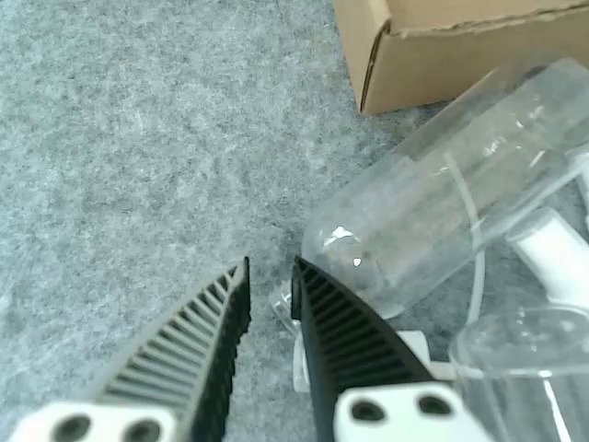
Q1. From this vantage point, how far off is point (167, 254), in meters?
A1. 0.162 m

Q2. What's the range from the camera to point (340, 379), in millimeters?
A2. 97 mm

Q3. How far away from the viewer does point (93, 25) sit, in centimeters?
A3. 18.3 cm

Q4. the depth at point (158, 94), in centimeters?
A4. 17.5 cm

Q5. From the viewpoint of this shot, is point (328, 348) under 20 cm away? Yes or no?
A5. yes

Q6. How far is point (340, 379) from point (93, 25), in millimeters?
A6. 180 mm

